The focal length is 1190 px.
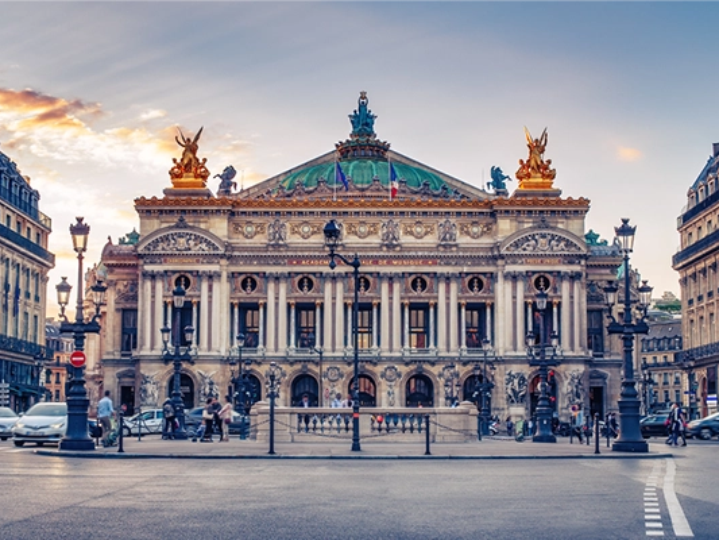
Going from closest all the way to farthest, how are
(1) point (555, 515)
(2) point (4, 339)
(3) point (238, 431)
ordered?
(1) point (555, 515) < (3) point (238, 431) < (2) point (4, 339)

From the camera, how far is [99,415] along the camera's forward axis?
40.0 m

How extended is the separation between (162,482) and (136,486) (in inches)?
45.9

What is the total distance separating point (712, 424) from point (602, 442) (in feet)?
24.4

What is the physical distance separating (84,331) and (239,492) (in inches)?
684

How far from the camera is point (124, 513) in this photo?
1597cm

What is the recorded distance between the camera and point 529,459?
109 feet

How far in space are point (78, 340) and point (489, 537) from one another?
24705mm

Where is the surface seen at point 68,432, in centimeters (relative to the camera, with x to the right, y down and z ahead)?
(-846, 472, 3455)

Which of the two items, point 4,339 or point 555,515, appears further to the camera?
point 4,339

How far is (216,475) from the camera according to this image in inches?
948

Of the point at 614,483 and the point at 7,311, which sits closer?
the point at 614,483

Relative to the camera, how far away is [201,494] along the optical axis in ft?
62.7

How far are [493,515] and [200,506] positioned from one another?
4150mm

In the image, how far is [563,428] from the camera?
226 ft

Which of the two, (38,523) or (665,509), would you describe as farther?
(665,509)

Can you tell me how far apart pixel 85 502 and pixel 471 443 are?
29885 millimetres

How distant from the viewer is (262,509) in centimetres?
1675

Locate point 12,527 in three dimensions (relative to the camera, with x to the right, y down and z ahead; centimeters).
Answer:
(-414, 307, 1420)

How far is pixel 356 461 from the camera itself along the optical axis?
32313mm

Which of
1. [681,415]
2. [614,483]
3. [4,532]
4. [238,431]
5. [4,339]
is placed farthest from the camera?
[4,339]

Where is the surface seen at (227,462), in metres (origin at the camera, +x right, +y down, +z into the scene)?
(-3.34, 4.86, 30.08)

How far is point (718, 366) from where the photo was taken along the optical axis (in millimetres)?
79483
